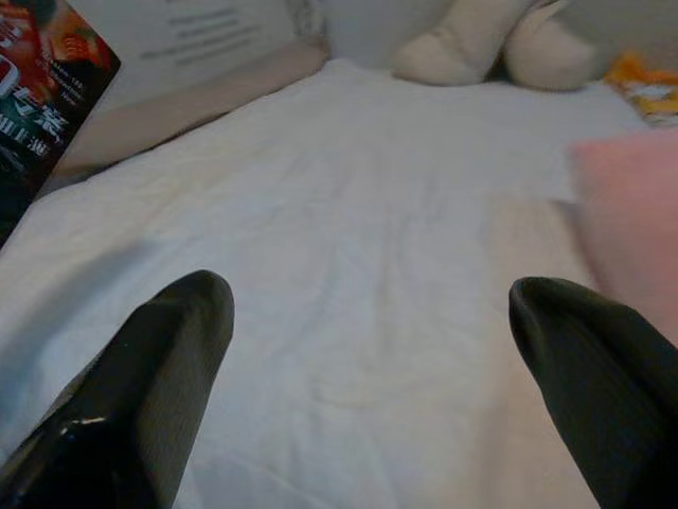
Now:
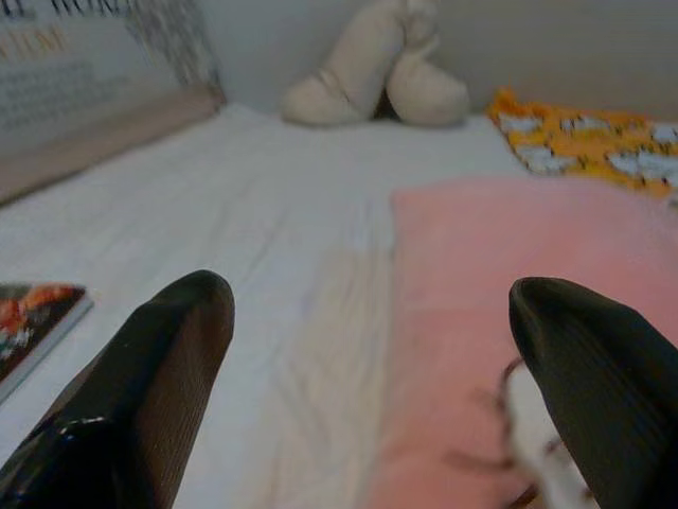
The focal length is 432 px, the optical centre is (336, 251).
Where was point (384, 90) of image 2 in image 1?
[501, 50]
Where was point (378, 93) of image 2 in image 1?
[496, 53]
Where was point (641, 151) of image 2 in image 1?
out of view
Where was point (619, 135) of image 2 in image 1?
out of view
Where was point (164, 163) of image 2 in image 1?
[298, 111]
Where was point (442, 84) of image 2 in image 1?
[568, 45]
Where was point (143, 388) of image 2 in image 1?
on the gripper
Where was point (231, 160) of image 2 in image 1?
[360, 112]
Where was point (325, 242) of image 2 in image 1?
[482, 190]
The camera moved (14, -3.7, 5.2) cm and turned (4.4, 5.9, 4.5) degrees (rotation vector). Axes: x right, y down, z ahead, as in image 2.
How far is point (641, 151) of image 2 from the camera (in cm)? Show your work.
Match in image 1: out of view, so can't triangulate
Estimated depth ≈ 82.0 cm
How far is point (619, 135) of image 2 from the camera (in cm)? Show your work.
Match in image 1: out of view, so can't triangulate
Estimated depth ≈ 91.4 cm
